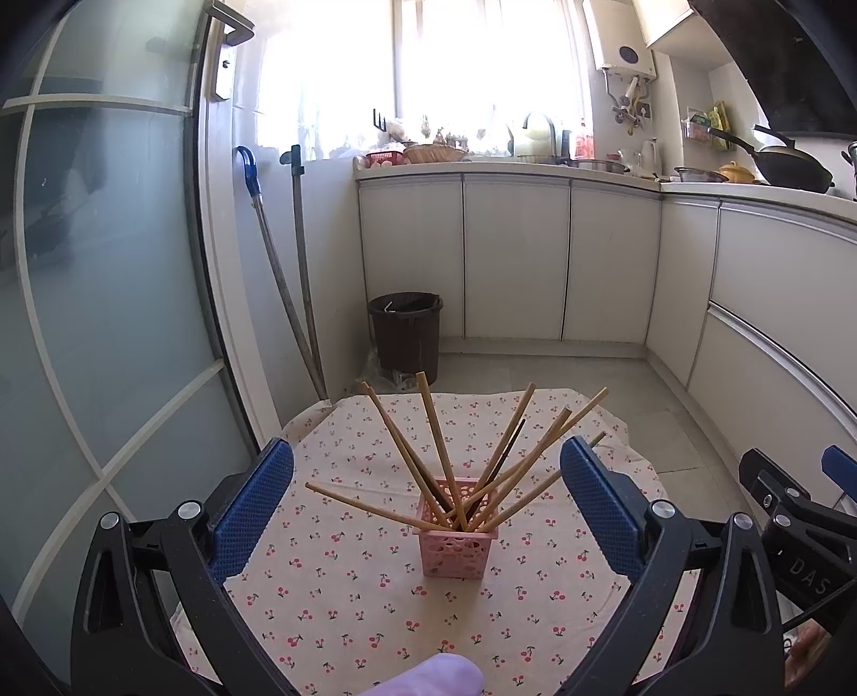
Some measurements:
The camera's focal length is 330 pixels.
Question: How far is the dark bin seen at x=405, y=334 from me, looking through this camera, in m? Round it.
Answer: 1.06 meters

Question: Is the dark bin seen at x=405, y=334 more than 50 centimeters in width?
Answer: no

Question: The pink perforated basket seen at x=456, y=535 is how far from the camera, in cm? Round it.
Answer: 26 centimeters

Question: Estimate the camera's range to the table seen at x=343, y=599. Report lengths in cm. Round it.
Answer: 28 centimeters

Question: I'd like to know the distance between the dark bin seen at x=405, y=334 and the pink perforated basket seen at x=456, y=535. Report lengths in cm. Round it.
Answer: 83 centimeters

